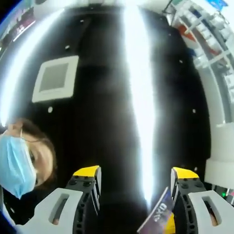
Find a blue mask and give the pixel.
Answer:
[16, 163]

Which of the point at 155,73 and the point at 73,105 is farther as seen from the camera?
the point at 155,73

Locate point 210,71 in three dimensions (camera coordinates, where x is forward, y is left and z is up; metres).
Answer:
(1.494, -2.119, 1.138)

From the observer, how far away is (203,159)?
6.483 feet

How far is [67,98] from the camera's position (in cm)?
167.5

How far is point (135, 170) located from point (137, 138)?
0.591 metres

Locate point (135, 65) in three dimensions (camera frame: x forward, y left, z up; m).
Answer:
(1.983, -0.362, 1.109)

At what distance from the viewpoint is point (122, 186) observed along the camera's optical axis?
5.227ft

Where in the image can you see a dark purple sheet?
[158, 214]

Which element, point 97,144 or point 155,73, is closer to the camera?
point 97,144

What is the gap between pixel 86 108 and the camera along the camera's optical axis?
5.650ft

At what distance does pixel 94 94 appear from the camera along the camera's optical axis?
1788mm

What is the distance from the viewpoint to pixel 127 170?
5.435 feet

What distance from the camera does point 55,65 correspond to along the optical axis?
1.701 m

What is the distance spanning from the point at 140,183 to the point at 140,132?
0.997 metres

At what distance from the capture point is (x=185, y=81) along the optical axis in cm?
227.4

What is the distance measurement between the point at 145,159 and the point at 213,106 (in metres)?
2.543

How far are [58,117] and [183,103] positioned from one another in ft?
8.800
